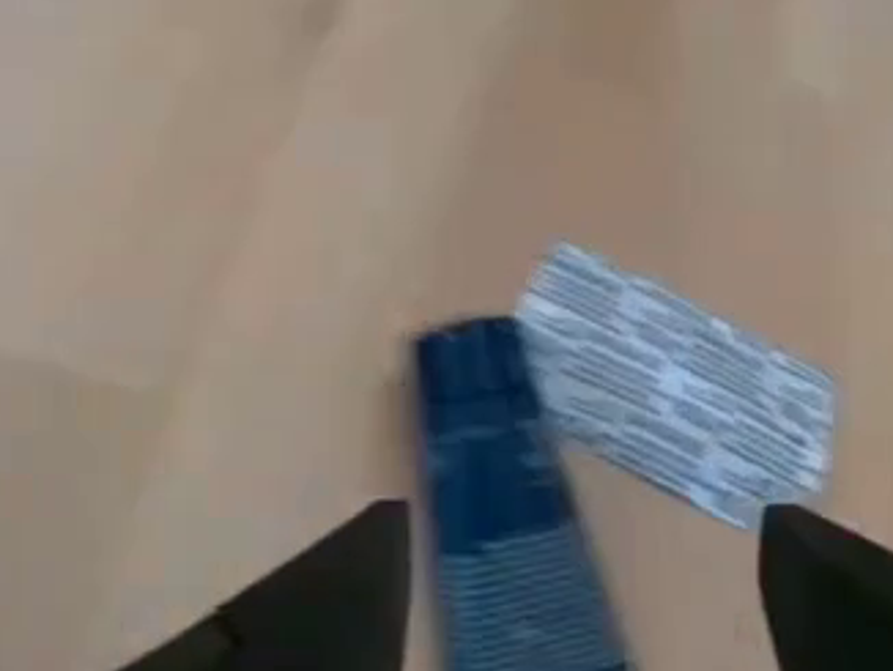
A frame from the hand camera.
gripper lateral delta to the dark blue tube:
left 10mm
the printed white sachet camera range:
233mm
the printed white sachet left or right of hand:
right
wrist cam up-down from the tool axis to the dark blue tube:
down 49mm
the dark blue tube ahead of fingertips along the gripper's pointing direction:
70mm
